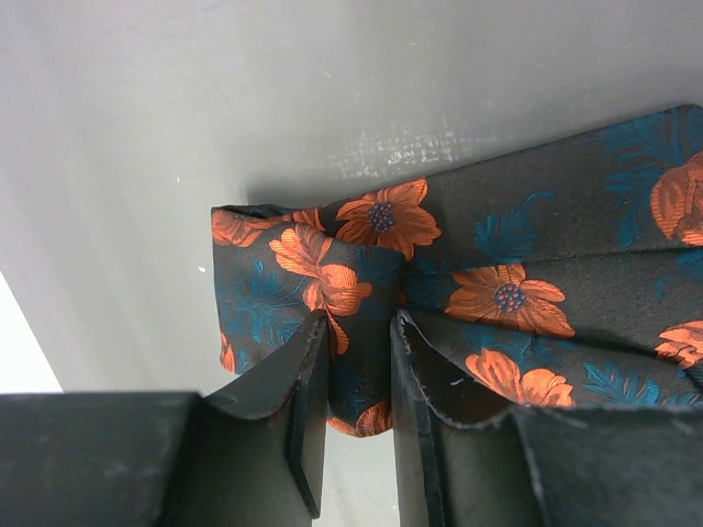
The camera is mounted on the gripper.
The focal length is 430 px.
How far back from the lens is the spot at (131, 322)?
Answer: About 30.5cm.
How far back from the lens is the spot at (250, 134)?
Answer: About 17.8cm.
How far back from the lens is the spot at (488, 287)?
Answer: About 14.3cm.
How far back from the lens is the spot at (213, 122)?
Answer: About 18.6cm.
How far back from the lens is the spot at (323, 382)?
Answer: About 11.7cm.
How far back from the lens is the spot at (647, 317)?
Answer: About 11.8cm.
